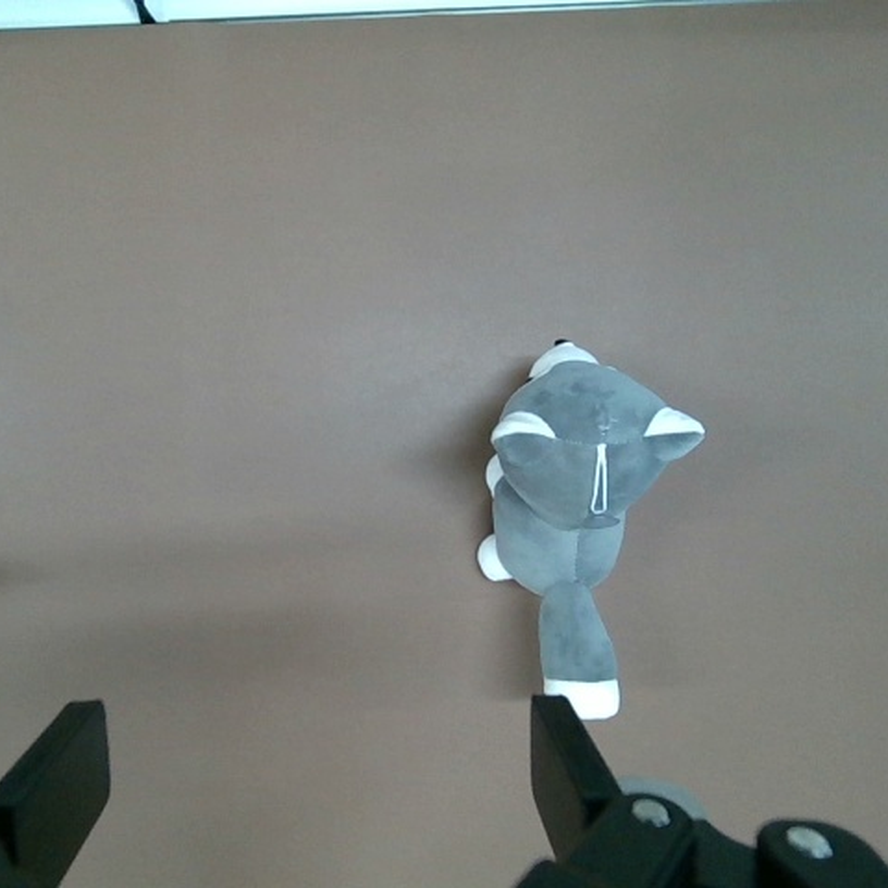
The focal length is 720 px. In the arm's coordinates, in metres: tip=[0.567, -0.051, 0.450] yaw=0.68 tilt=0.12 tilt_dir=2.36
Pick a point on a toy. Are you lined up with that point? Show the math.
Toy: at (581, 439)
Spot straight below the gripper: (357, 516)
Error right in the image ≈ 0.150 m
Error up in the image ≈ 0.063 m
Image right, in the arm's axes = (cos(yaw), sin(yaw)) = (cos(0.68), sin(0.68)) = (0.778, 0.629)
Image up, in the arm's axes = (-sin(yaw), cos(yaw)) = (-0.629, 0.778)
Move = error right * image right + error up * image up = 0.150 * (0.778, 0.629) + 0.063 * (-0.629, 0.778) = (0.077, 0.143) m
Target = tip + move = (0.567, -0.051) + (0.077, 0.143) = (0.644, 0.092) m
Distance to move = sqrt(0.077^2 + 0.143^2) = 0.162 m
Lined up (within 0.02 m)? 0.162 >= 0.02, so no
